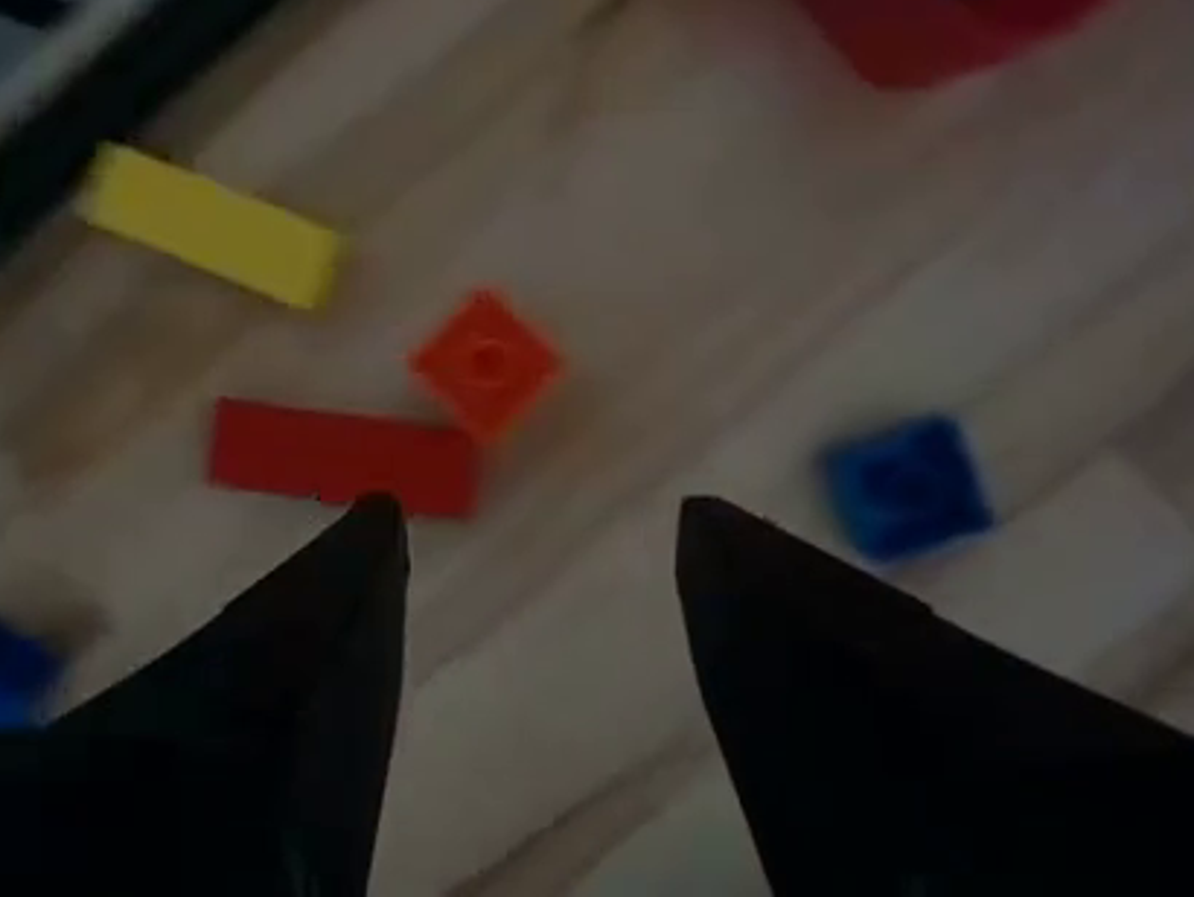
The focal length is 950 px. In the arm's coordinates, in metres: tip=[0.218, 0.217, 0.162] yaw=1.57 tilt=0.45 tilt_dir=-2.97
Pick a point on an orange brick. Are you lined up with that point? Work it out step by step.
Orange brick: at (490, 359)
Spot straight below the gripper: (552, 499)
Error right in the image ≈ -0.016 m
Error up in the image ≈ 0.038 m
Image right, in the arm's axes = (cos(yaw), sin(yaw)) = (cos(1.57), sin(1.57)) = (0.001, 1.000)
Image up, in the arm's axes = (-sin(yaw), cos(yaw)) = (-1.000, 0.001)
Move = error right × image right + error up × image up = -0.016 × (0.001, 1.000) + 0.038 × (-1.000, 0.001) = (-0.038, -0.016) m
New position = tip + move = (0.218, 0.217) + (-0.038, -0.016) = (0.180, 0.201) m
Distance to move = √((-0.038)² + (-0.016)²) = 0.041 m
Lined up (within 0.02 m)? 0.041 ≥ 0.02, so no
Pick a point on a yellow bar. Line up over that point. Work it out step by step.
Yellow bar: at (214, 228)
Spot straight below the gripper: (552, 499)
Error right in the image ≈ -0.094 m
Error up in the image ≈ 0.076 m
Image right, in the arm's axes = (cos(yaw), sin(yaw)) = (cos(1.57), sin(1.57)) = (0.001, 1.000)
Image up, in the arm's axes = (-sin(yaw), cos(yaw)) = (-1.000, 0.001)
Move = error right × image right + error up × image up = -0.094 × (0.001, 1.000) + 0.076 × (-1.000, 0.001) = (-0.076, -0.094) m
New position = tip + move = (0.218, 0.217) + (-0.076, -0.094) = (0.142, 0.123) m
Distance to move = √((-0.076)² + (-0.094)²) = 0.121 m
Lined up before moving (within 0.02 m)? 0.121 ≥ 0.02, so no
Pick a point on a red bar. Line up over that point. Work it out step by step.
Red bar: at (345, 455)
Spot straight below the gripper: (552, 499)
Error right in the image ≈ -0.057 m
Error up in the image ≈ 0.012 m
Image right, in the arm's axes = (cos(yaw), sin(yaw)) = (cos(1.57), sin(1.57)) = (0.001, 1.000)
Image up, in the arm's axes = (-sin(yaw), cos(yaw)) = (-1.000, 0.001)
Move = error right × image right + error up × image up = -0.057 × (0.001, 1.000) + 0.012 × (-1.000, 0.001) = (-0.012, -0.057) m
New position = tip + move = (0.218, 0.217) + (-0.012, -0.057) = (0.206, 0.160) m
Distance to move = √((-0.012)² + (-0.057)²) = 0.058 m
Lined up before moving (within 0.02 m)? 0.058 ≥ 0.02, so no
